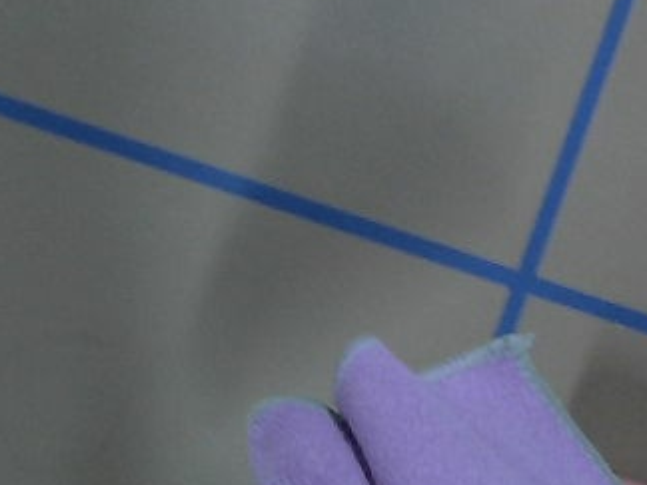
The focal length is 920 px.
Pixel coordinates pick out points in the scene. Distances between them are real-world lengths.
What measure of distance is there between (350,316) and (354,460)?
23.9 cm

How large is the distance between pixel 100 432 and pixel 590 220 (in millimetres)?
266

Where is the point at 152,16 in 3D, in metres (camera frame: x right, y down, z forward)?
(-0.082, -0.108, 0.441)

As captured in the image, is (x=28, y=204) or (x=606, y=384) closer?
(x=28, y=204)

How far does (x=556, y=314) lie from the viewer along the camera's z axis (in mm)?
473

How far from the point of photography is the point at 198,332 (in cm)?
45.3

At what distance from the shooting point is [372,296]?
1.514 feet

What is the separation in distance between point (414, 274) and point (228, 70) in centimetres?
13.6

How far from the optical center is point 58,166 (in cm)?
44.1

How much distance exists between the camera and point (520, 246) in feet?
1.538

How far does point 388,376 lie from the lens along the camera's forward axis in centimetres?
23.7

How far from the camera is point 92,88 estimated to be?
440 millimetres

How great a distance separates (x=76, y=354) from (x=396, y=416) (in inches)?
10.20

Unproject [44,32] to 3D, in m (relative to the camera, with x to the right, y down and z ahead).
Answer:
(-0.131, -0.099, 0.436)

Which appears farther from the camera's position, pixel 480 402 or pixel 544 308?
pixel 544 308

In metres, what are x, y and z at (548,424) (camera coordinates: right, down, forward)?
(0.064, 0.051, 0.261)

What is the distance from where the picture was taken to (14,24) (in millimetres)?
434

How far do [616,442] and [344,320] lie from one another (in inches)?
6.21

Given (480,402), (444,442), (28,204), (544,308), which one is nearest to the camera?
(444,442)

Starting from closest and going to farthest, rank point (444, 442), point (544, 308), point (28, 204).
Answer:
point (444, 442) < point (28, 204) < point (544, 308)

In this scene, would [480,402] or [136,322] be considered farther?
[136,322]

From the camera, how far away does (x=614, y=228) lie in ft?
1.555

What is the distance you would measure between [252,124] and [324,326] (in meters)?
0.106
